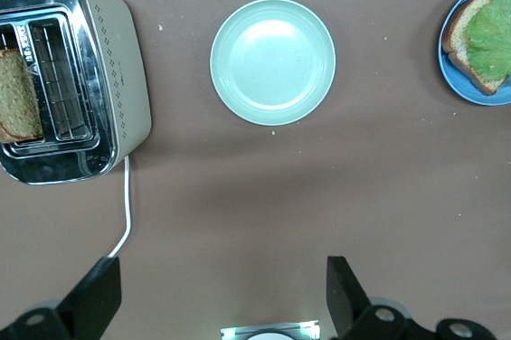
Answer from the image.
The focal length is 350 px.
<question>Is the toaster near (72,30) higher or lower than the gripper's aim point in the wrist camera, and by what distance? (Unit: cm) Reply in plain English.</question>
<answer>Just 15.5 cm up.</answer>
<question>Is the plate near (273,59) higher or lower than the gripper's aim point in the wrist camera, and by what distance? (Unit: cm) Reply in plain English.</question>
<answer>Just 14.3 cm up.</answer>
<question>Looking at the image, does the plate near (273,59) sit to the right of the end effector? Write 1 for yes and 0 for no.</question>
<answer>1</answer>
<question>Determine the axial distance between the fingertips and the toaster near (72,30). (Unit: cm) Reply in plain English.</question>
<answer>Roughly 24.0 cm ahead of the tips.</answer>
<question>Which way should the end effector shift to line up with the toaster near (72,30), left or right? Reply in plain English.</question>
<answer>Left, I think.</answer>
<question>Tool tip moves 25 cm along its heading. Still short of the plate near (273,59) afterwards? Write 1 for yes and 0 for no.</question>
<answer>1</answer>
